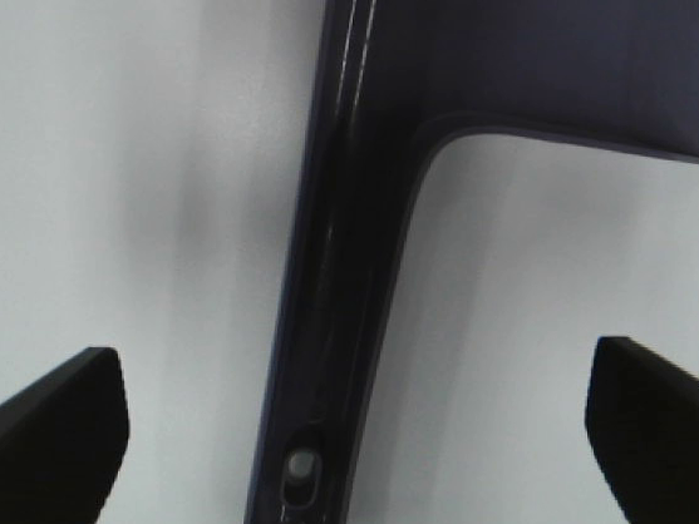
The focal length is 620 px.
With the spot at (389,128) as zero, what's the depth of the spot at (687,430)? -0.064 m.
